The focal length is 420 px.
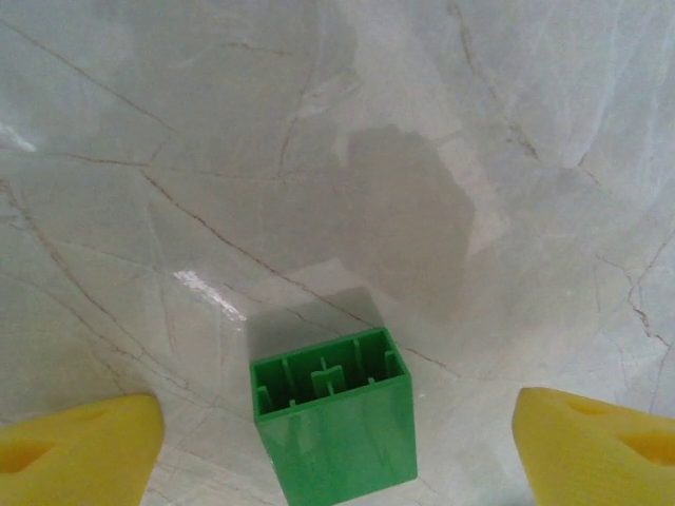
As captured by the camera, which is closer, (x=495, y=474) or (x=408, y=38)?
(x=408, y=38)

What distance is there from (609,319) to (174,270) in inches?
4.36

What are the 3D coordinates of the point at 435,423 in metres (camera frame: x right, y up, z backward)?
(0.030, -0.048, -0.117)

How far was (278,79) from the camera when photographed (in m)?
0.06

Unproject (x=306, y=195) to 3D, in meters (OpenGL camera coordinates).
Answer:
(-0.004, 0.010, -0.073)

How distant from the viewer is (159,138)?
6.3cm

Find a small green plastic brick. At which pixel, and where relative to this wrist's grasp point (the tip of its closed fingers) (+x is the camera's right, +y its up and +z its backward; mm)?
(333, 427), offset (0, 1, 11)

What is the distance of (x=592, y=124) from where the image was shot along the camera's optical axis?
0.258ft

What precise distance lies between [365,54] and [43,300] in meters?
0.07

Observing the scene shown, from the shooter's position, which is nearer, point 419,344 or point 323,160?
point 323,160

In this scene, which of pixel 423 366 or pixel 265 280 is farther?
pixel 423 366

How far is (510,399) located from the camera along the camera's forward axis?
12.0 centimetres

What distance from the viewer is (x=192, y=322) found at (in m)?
0.08

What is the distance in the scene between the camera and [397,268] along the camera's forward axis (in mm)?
86

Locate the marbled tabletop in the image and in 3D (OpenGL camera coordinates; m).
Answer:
(444,127), at (0.020, 0.022, -0.072)

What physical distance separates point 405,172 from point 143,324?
57mm

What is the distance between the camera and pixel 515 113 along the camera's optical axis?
7.4cm

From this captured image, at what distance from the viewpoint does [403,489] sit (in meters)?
0.13

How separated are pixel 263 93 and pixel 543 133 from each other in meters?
0.05
